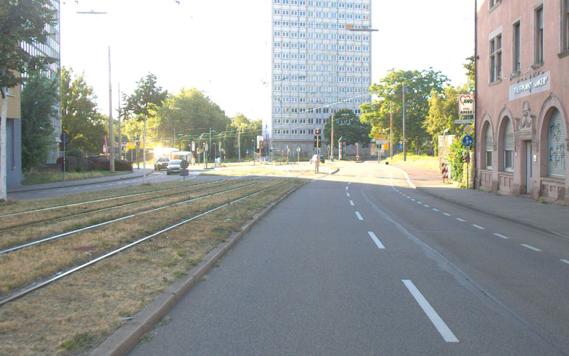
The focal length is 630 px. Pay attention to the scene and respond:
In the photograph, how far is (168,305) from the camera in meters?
6.51

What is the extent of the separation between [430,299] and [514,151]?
2134 cm

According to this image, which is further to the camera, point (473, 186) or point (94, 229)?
point (473, 186)

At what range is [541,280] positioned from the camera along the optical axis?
8.48 meters

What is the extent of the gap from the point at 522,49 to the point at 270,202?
40.1 ft

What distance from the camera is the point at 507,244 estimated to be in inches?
483

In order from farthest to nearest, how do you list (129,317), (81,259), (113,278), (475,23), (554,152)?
(475,23), (554,152), (81,259), (113,278), (129,317)

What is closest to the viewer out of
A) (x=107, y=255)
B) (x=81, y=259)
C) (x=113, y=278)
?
(x=113, y=278)

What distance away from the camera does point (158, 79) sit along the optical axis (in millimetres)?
34993

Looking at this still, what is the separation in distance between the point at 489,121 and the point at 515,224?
51.2ft

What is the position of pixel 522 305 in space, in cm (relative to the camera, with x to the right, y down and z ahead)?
(269, 137, 700)

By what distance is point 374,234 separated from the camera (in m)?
14.0

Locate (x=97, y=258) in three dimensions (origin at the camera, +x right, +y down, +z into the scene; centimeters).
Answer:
(-263, 108, 905)

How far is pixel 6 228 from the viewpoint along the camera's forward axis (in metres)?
13.0

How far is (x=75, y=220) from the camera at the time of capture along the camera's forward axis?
14706mm

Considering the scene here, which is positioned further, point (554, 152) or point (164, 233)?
point (554, 152)

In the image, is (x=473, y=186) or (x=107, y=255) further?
(x=473, y=186)

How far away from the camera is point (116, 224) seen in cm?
1343

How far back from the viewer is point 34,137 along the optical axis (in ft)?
134

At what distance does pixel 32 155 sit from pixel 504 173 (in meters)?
29.0

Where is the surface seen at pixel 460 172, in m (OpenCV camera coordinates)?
(10.92, -0.34, 38.38)

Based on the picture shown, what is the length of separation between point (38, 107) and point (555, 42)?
33.5 meters

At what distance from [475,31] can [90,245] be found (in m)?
28.9
